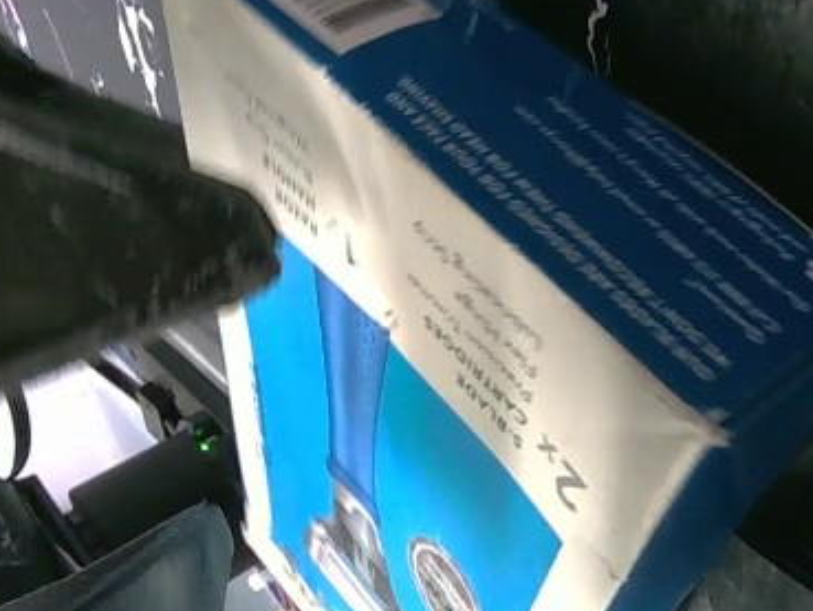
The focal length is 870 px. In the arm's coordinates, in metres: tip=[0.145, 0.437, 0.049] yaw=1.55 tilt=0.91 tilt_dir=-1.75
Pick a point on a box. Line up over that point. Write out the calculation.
Box: pixel (540, 347)
Going straight down, the gripper lands at: (601, 448)
Gap right in the picture: about 0.021 m (as if seen from straight overhead; perspective puts the point's pixel left of the landing spot)
Gap up in the picture: about 0.054 m
Picture right, in the arm's axes = (cos(yaw), sin(yaw)) = (cos(1.55), sin(1.55)) = (0.021, 1.000)
Picture up, in the arm's axes = (-sin(yaw), cos(yaw)) = (-1.000, 0.021)
Move = gap right * picture right + gap up * picture up = 0.021 * (0.021, 1.000) + 0.054 * (-1.000, 0.021) = (-0.054, 0.022) m
New position = tip + move = (0.145, 0.437) + (-0.054, 0.022) = (0.091, 0.459) m
Length of the move = sqrt((-0.054)^2 + 0.022^2) = 0.058 m
Lined up to begin with (within 0.02 m)? 0.058 >= 0.02, so no
